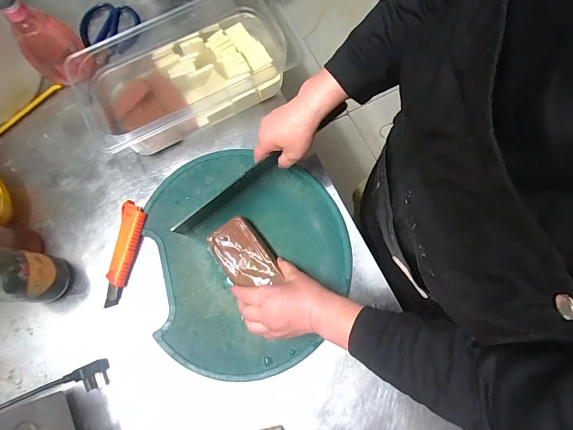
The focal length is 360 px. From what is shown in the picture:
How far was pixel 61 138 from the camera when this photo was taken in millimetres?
601

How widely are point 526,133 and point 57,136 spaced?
666 millimetres

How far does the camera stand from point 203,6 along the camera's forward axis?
0.55m

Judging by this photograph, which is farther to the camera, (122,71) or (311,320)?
(122,71)

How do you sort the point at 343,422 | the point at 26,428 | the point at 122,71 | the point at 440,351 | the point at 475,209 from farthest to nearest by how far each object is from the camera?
the point at 122,71 > the point at 343,422 > the point at 26,428 > the point at 440,351 > the point at 475,209

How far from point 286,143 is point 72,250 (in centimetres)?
37.5

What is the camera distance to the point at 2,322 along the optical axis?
0.53 m

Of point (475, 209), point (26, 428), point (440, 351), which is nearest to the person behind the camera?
point (475, 209)

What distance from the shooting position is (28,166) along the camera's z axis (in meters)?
0.59

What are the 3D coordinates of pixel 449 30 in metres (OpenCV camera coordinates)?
(0.116, -0.131, 0.254)

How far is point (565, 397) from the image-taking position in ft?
0.70

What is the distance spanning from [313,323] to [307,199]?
0.20 meters

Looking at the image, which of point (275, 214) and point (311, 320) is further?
point (275, 214)

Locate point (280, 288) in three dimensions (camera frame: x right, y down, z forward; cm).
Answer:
(-0.8, 9.0, 43.9)

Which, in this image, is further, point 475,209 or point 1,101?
point 1,101

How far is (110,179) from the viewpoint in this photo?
1.894 ft

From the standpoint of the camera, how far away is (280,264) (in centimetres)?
49.9

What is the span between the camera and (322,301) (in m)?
0.42

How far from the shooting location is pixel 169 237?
0.54m

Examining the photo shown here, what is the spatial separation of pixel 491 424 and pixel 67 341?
0.54 m

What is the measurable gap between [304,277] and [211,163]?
0.24 m

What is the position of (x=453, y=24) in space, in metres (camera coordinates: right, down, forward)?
(0.117, -0.133, 0.249)

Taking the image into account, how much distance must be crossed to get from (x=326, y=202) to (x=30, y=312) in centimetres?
47.0
